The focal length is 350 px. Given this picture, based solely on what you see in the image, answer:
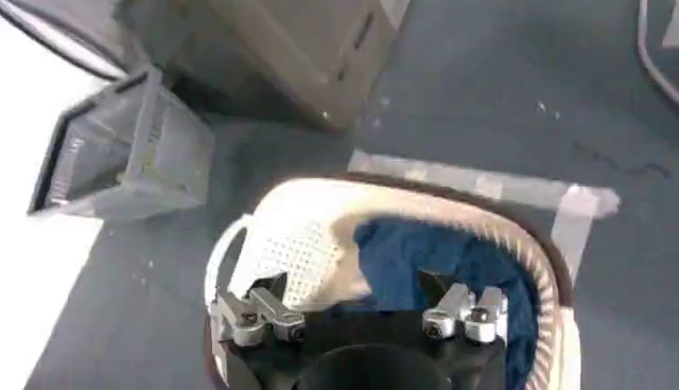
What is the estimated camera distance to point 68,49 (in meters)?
0.668

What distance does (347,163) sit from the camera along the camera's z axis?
0.698 metres

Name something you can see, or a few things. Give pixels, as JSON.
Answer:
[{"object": "basket", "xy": [307, 223]}]
